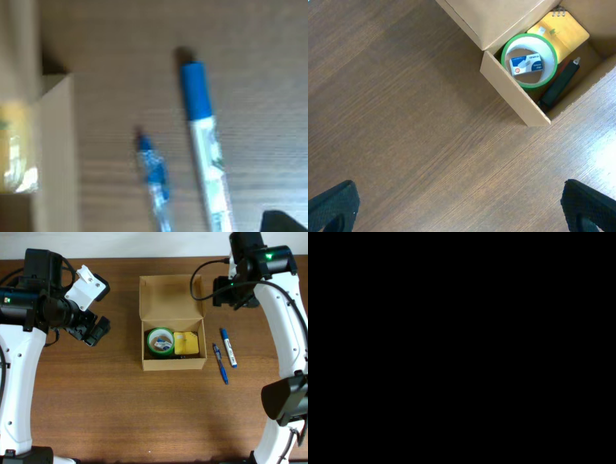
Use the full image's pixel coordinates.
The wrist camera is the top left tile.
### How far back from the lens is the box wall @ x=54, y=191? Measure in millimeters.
The box wall @ x=54, y=191 sits 241 millimeters from the camera.

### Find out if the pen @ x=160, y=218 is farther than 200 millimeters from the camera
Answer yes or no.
Yes

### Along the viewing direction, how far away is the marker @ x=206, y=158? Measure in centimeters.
The marker @ x=206, y=158 sits 30.1 centimeters from the camera.

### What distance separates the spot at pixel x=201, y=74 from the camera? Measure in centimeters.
Seen from the camera, the spot at pixel x=201, y=74 lies at a depth of 28.9 centimeters.

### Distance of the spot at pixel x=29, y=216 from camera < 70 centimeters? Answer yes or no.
Yes

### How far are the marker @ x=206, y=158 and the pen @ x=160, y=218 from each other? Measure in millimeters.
The marker @ x=206, y=158 and the pen @ x=160, y=218 sit about 60 millimeters from each other.

